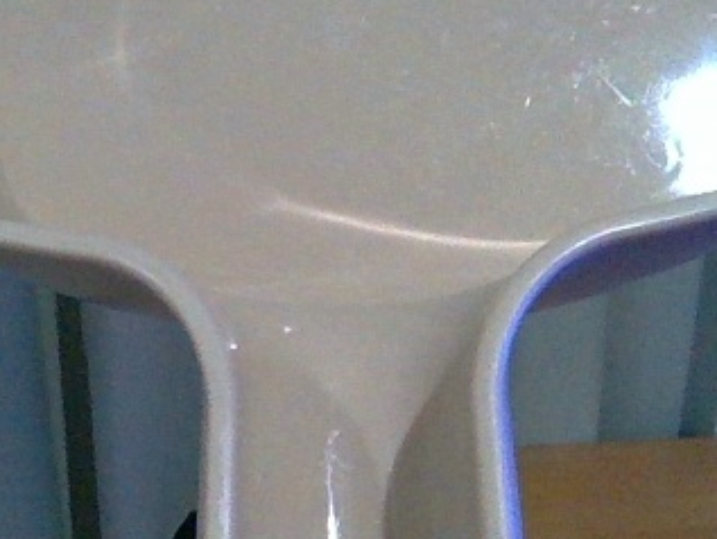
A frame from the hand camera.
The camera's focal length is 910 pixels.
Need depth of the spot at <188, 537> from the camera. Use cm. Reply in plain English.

Somewhere near 9.2 centimeters.

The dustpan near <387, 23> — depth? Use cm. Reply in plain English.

About 18.0 centimeters from the camera.

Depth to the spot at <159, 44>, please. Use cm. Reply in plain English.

I'd estimate 18.1 centimeters.

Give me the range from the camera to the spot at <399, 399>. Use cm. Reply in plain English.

I'd estimate 9.6 centimeters.

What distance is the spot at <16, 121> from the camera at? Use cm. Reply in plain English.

It's about 17.5 centimeters away.

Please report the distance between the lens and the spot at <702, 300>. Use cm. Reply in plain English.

83.8 centimeters, roughly.

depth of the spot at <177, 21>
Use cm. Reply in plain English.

Looks like 18.2 centimeters.

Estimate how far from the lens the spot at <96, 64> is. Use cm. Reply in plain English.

Maybe 18.0 centimeters.

